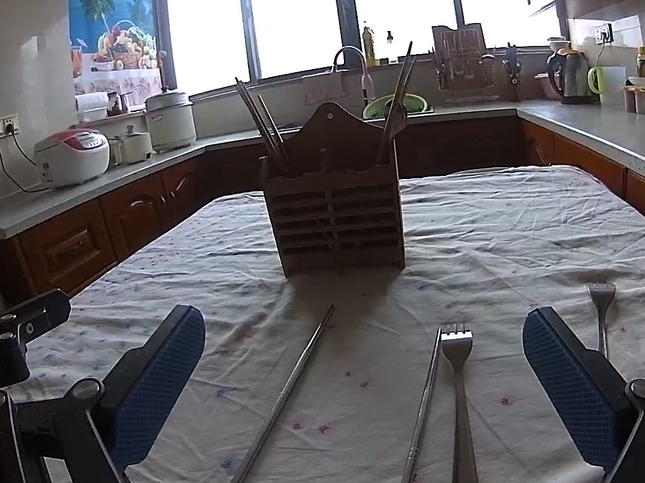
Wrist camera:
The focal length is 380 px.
From the camera's view, which side of the fork @ (454, 344) should I push, right or left, to slide it toward the rice cooker @ (168, 110)? Answer: right
If this photo were rotated a quarter turn anticlockwise, which part would the fork @ (454, 344) end up in, top or bottom? Answer: top
Suppose a cable pulls the rice cooker @ (168, 110) and the fork @ (454, 344) toward the lens at the same speed. Does the fork @ (454, 344) arrive first? Answer: yes
If an object at the centre and the rice cooker @ (168, 110) were listed from left to right, would the rice cooker @ (168, 110) be listed before or after the centre object? Answer: before
If a radar at the camera scanned the scene, which of the fork @ (454, 344) or the rice cooker @ (168, 110) would give the longer echo delay? Answer: the rice cooker
